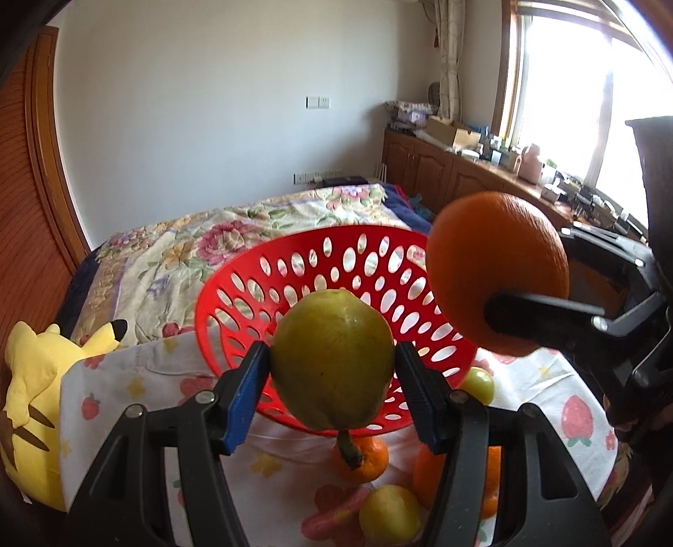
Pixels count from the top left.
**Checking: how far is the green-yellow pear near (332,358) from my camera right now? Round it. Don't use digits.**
Nine centimetres

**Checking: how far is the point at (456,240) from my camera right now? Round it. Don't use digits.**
Ten centimetres

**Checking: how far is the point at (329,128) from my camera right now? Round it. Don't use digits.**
One hundred sixty-eight centimetres

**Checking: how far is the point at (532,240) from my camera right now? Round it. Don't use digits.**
Eight centimetres

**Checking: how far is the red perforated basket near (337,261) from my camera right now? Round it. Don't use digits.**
Thirty-one centimetres

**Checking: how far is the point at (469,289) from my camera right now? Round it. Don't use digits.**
Ten centimetres

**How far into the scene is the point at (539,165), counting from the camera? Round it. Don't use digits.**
One hundred centimetres

